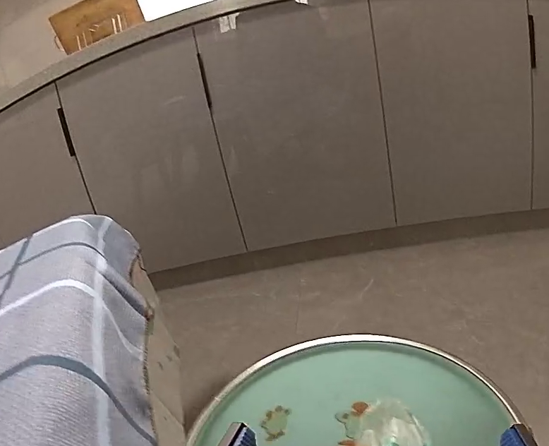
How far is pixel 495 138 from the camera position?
1.04 meters

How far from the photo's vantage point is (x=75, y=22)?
142.0cm

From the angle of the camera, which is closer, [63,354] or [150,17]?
[63,354]

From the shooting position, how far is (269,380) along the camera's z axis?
30.8 centimetres

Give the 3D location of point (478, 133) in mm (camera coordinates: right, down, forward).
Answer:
(514, -257, 1046)

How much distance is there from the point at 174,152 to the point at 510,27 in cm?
91.7

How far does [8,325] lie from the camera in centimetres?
27.5

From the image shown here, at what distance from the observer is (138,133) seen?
1.14 m

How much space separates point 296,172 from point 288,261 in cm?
27.5

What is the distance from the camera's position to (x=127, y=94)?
1.10 metres

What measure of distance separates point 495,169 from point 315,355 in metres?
0.98

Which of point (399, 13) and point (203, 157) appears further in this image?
point (203, 157)

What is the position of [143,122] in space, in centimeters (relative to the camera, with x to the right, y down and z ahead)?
(-35.7, -27.9, 112.4)

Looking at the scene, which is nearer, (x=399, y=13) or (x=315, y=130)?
(x=399, y=13)

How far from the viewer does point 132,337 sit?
34.1cm

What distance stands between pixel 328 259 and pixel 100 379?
3.461ft

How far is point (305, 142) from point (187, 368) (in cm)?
62.4

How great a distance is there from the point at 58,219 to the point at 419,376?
4.131ft

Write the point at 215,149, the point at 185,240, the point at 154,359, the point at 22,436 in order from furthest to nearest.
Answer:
the point at 185,240 → the point at 215,149 → the point at 154,359 → the point at 22,436

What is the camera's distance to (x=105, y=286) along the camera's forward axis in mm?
354

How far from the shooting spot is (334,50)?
1011 millimetres

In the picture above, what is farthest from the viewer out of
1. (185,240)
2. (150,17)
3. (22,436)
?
(150,17)

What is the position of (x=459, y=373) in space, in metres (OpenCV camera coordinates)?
(0.121, 0.098, 0.257)
